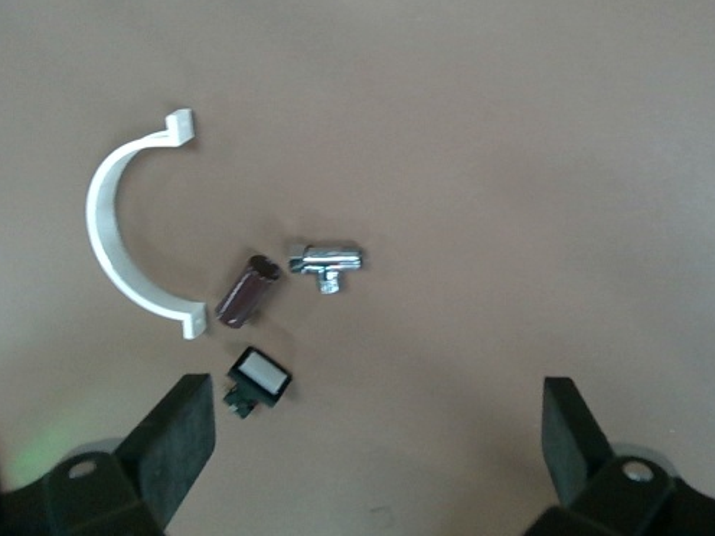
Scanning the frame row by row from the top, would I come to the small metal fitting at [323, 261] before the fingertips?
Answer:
yes
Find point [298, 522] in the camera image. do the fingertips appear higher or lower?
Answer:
higher
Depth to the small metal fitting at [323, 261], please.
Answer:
0.456 m
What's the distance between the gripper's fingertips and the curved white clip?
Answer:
0.415 m
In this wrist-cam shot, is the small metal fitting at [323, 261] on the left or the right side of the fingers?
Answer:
left
